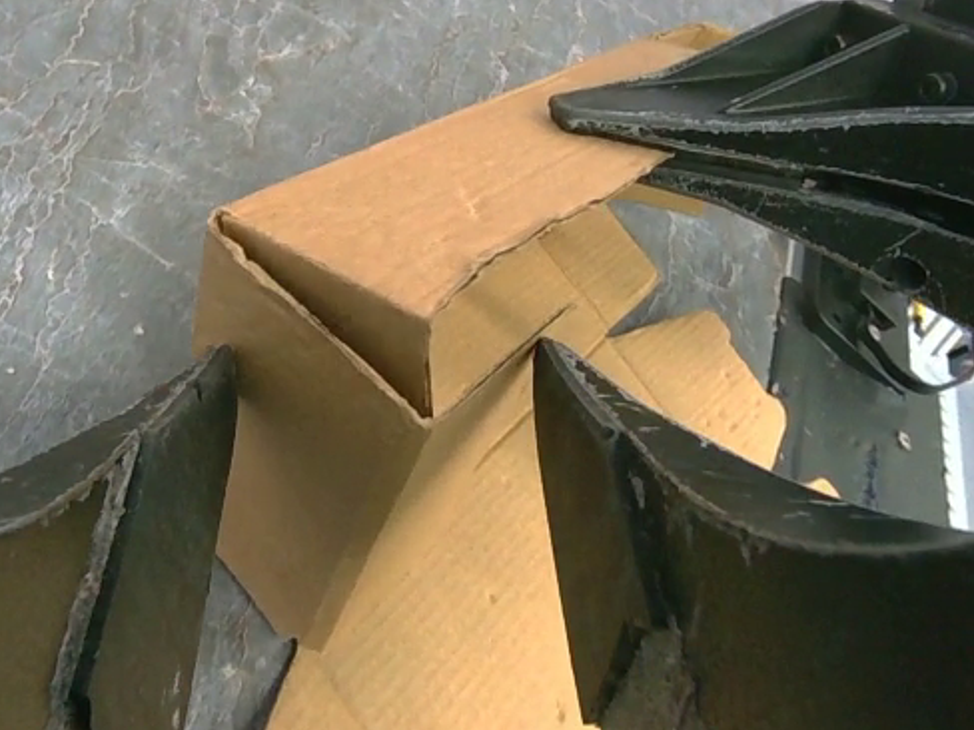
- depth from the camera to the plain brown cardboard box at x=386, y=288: 0.121 meters
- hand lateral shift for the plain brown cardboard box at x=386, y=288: 0.001 meters to the right
